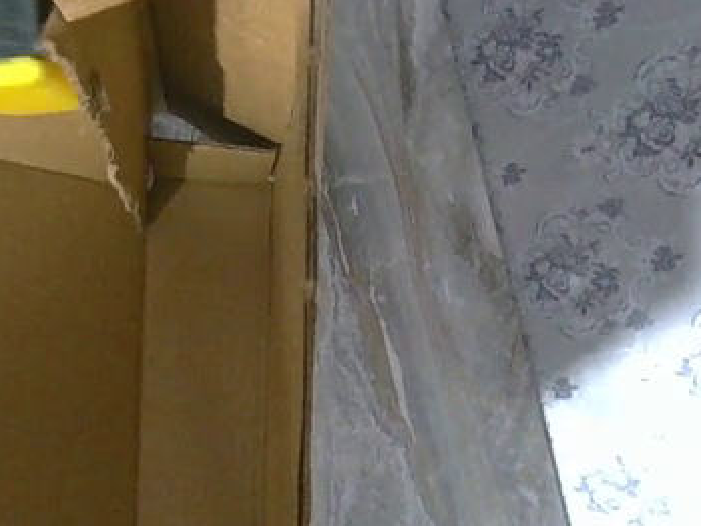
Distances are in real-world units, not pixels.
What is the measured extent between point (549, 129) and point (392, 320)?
0.435 ft

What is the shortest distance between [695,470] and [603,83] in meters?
0.190

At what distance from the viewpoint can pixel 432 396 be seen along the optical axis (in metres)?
0.359

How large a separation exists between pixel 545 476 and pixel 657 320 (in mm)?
101

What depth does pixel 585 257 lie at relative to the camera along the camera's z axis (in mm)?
401

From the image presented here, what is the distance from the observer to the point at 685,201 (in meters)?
0.367

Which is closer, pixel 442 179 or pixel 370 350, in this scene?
pixel 370 350

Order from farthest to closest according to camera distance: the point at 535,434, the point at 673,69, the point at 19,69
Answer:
the point at 535,434, the point at 673,69, the point at 19,69

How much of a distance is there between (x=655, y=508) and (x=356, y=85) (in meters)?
0.257

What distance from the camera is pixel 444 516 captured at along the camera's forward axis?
0.350 meters

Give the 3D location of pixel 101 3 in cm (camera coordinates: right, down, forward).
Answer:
(-3.3, -3.5, 10.4)

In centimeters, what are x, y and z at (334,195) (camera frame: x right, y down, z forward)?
(-0.7, -2.8, 33.3)

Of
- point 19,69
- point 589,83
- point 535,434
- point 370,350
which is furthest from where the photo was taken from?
point 535,434

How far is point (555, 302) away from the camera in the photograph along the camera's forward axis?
1.361 feet

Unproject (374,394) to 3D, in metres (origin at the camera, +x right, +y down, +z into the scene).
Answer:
(0.010, 0.056, 0.331)

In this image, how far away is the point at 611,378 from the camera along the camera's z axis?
40.3 centimetres

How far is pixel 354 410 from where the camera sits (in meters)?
0.319

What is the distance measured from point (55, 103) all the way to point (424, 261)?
25.9cm

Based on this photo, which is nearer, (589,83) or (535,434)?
(589,83)

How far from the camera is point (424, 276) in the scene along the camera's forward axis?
0.370 m

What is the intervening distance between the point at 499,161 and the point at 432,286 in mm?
89

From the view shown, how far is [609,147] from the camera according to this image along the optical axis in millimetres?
385
